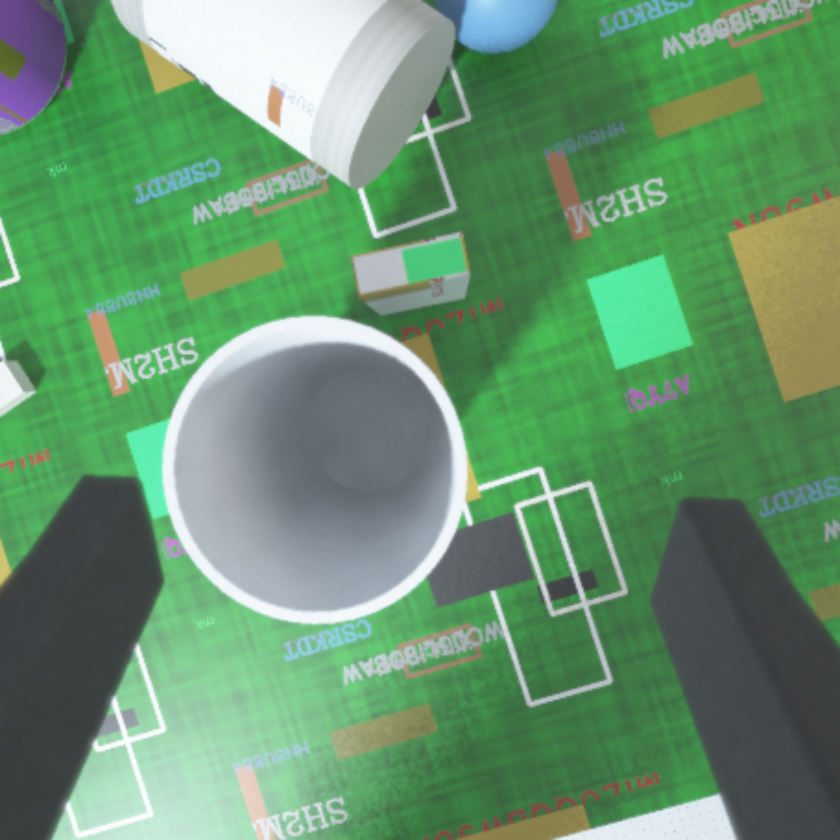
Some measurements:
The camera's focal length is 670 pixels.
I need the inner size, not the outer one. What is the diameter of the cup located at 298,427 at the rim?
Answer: 6.4 centimeters
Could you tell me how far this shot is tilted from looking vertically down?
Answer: 5°
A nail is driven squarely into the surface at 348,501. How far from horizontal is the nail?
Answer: 9°
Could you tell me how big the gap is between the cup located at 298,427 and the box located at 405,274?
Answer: 1.0 centimeters
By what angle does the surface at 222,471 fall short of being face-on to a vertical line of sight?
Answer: 87°
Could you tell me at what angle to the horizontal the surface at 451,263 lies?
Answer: 0°
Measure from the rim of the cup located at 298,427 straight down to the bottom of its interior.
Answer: 10.1 centimeters
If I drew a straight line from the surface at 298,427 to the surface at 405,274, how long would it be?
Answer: 8.4 centimeters
